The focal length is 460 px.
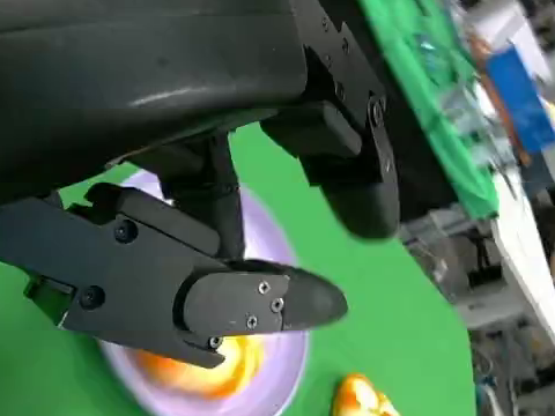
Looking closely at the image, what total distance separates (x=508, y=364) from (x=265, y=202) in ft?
8.391

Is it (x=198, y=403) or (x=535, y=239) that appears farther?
(x=535, y=239)

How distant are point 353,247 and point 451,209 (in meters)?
0.653

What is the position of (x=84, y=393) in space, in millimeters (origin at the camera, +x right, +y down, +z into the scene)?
(-106, 103, 256)

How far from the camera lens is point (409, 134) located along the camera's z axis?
0.997m

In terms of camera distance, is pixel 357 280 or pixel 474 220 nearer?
pixel 357 280

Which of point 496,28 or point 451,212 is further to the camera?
point 496,28

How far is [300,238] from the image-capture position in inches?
19.16

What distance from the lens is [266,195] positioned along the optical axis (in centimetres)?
46.9

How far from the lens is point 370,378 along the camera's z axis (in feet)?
1.559

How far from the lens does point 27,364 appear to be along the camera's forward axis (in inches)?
9.51

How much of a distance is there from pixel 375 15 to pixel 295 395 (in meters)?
0.709

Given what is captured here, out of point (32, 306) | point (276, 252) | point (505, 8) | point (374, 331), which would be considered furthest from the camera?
point (505, 8)

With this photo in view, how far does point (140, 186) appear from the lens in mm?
318

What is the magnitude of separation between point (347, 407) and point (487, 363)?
7.551 ft

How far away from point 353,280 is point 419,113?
1.836ft

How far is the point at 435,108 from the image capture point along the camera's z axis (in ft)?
3.145

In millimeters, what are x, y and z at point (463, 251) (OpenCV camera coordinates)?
(1456, 342, 3466)

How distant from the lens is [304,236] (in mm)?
494

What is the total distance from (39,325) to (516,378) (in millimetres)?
2748

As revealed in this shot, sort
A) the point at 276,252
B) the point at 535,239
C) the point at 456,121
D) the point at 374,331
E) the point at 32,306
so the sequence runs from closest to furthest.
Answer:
1. the point at 32,306
2. the point at 276,252
3. the point at 374,331
4. the point at 456,121
5. the point at 535,239

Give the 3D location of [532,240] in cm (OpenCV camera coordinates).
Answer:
(87.7, 11.3, 149.4)

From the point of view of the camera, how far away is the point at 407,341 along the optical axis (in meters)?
0.577
